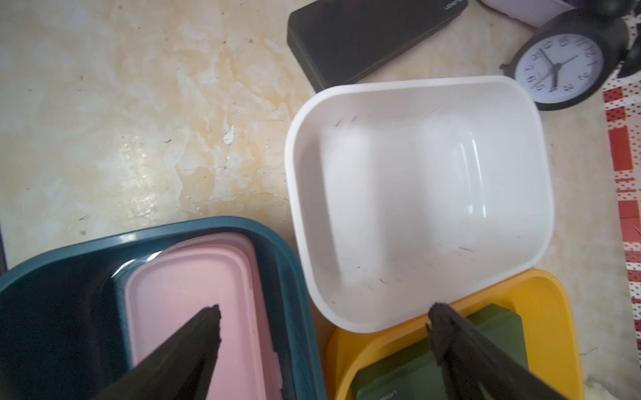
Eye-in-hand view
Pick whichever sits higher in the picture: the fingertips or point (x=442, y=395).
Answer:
the fingertips
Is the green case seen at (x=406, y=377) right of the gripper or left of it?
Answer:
right
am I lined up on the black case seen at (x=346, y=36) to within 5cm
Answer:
no
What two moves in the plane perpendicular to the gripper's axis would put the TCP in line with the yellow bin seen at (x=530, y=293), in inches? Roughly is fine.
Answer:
right 9in, then down 4in
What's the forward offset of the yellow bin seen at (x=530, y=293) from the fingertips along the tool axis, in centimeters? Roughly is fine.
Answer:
11cm
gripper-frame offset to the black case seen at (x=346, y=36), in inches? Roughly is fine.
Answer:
right 1in, then up 5in, then forward 7in
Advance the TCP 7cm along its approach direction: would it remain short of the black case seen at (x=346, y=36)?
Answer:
yes
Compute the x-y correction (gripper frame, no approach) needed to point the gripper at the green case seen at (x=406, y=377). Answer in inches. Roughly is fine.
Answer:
right 3in, then down 6in
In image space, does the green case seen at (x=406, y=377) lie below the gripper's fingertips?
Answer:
yes
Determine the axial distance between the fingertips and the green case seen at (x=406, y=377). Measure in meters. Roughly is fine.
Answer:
0.05m
